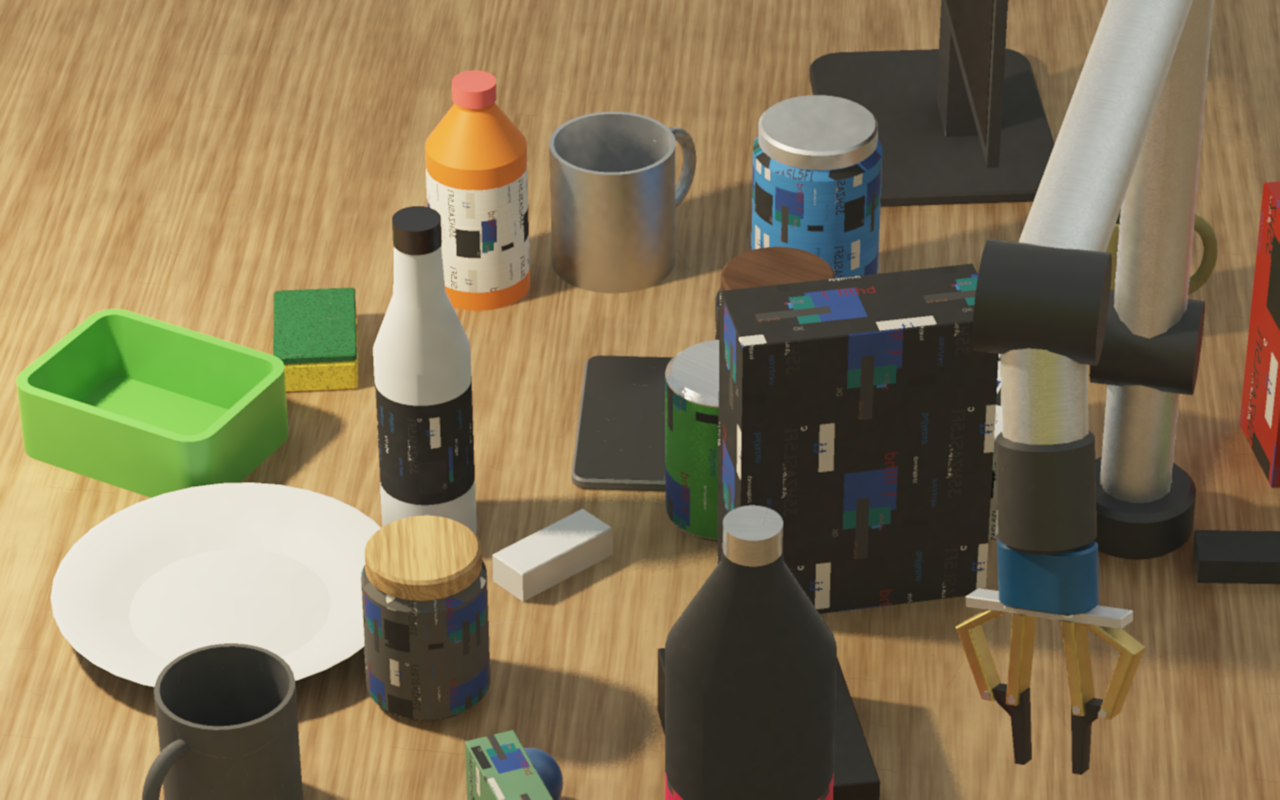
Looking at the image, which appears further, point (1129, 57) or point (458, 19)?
point (458, 19)

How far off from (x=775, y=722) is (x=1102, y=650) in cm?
45.8

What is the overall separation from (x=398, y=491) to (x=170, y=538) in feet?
0.493

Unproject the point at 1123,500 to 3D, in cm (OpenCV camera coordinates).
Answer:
(30.4, 6.3, 239.9)

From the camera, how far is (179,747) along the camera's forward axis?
6.991ft

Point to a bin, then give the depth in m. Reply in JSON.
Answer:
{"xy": [152, 405], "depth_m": 2.551}

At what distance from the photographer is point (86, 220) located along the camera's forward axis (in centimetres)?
275.6

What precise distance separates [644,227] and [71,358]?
408 millimetres

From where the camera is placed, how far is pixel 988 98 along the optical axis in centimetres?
253.3

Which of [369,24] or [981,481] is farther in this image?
[369,24]

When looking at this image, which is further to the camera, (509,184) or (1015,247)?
(509,184)

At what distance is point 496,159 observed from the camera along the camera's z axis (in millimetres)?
2593

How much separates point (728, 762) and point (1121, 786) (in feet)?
1.214

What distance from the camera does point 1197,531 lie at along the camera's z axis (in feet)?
7.881

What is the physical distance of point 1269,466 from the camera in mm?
2470

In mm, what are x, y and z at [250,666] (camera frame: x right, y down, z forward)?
(-224, 153, 2194)

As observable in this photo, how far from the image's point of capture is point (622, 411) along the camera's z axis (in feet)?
8.311

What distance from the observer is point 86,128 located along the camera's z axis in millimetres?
2867
